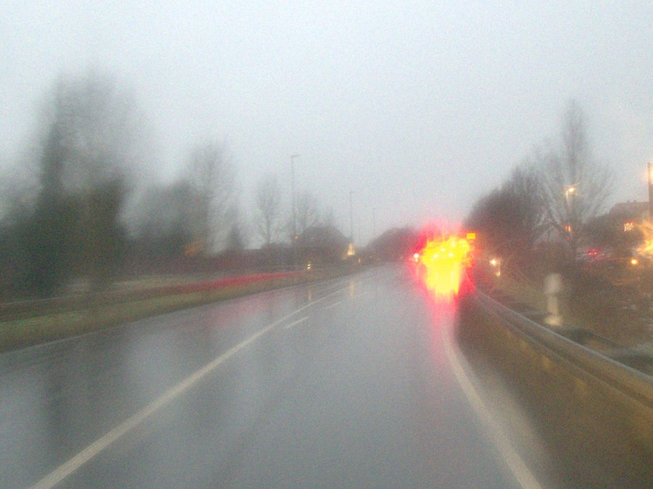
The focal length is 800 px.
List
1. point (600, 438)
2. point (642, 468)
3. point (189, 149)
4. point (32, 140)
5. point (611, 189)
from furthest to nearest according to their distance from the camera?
point (189, 149)
point (32, 140)
point (611, 189)
point (600, 438)
point (642, 468)

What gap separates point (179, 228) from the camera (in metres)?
41.5

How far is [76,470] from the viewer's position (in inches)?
227

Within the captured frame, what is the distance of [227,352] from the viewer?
1238 centimetres

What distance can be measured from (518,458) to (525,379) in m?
3.77

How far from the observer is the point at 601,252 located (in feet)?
26.7

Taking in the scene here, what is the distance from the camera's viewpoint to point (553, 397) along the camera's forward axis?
28.6ft

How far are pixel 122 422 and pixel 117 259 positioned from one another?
20.4 m

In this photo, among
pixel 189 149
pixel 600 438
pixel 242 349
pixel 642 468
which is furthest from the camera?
pixel 189 149

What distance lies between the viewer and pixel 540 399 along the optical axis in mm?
8651

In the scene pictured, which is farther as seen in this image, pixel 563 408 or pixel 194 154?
pixel 194 154

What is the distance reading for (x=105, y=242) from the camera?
26624 mm

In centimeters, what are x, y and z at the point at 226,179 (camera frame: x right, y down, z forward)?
(-514, -319, 4170)

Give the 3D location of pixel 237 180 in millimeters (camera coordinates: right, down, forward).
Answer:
(-4602, -3182, 41743)

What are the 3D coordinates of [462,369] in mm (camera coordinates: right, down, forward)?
(1794, 1570, 10459)

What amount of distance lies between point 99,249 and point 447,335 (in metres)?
15.1

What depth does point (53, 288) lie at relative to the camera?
62365 millimetres

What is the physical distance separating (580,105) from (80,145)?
16.2 metres

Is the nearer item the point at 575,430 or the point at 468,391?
the point at 575,430

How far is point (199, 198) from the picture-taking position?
41698 mm

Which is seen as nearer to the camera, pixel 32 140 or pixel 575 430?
pixel 575 430

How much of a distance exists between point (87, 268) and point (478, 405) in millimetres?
20793

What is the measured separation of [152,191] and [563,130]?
13548mm
